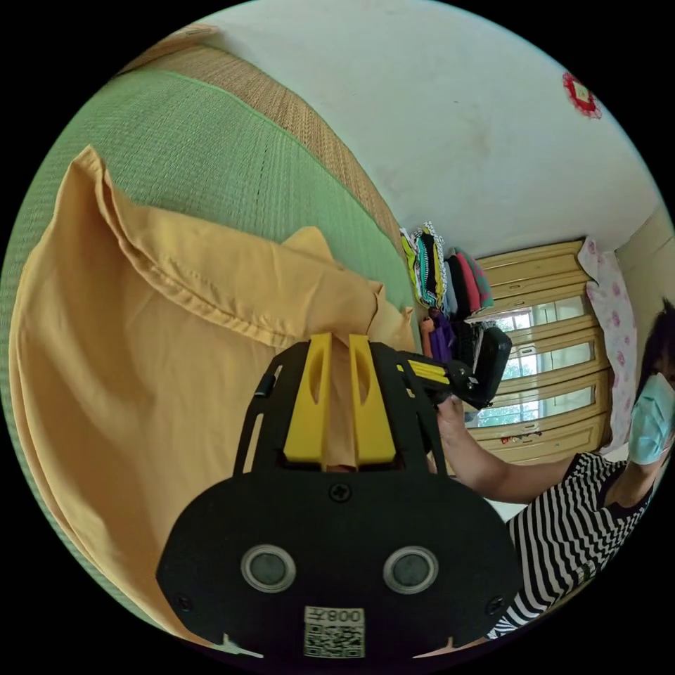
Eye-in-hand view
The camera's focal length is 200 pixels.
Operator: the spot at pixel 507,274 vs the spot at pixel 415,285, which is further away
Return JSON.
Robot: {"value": "spot at pixel 507,274"}
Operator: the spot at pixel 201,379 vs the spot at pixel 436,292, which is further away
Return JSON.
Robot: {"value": "spot at pixel 436,292"}
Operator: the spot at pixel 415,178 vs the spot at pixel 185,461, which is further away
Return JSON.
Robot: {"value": "spot at pixel 415,178"}
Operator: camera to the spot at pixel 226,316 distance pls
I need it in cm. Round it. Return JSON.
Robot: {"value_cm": 13}
